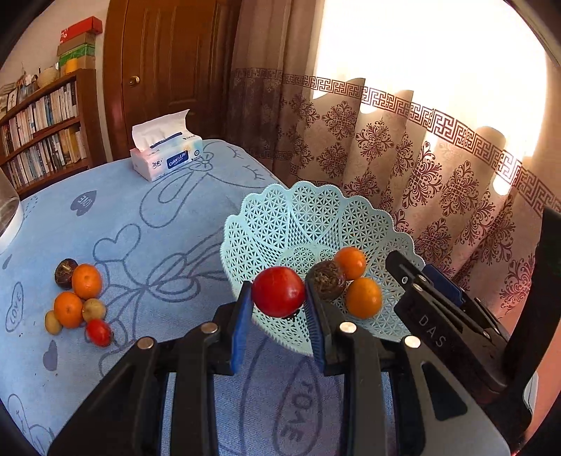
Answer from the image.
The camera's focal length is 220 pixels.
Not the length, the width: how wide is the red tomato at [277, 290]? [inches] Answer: 1.1 in
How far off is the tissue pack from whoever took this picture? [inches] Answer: 13.2 in
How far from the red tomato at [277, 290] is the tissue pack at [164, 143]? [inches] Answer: 14.4 in
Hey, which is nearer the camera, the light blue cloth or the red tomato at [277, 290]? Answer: the red tomato
